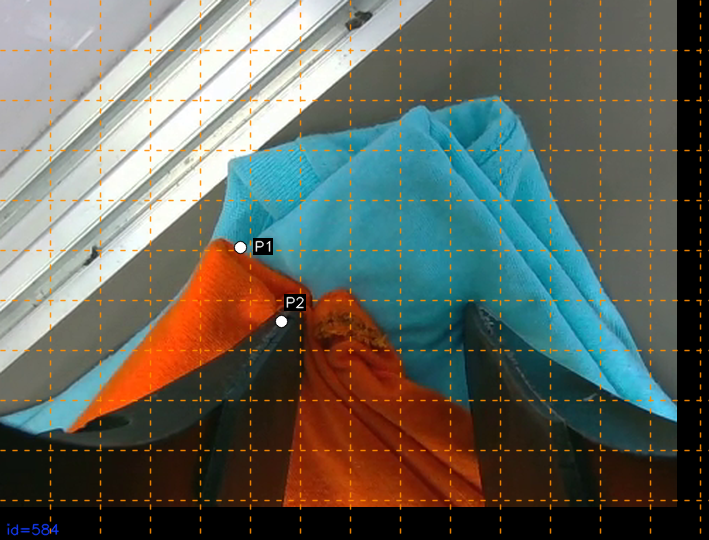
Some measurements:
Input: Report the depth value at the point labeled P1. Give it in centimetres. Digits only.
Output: 14.5
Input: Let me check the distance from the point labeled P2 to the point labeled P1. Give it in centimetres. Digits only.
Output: 2.5
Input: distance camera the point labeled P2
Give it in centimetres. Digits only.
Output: 13.2
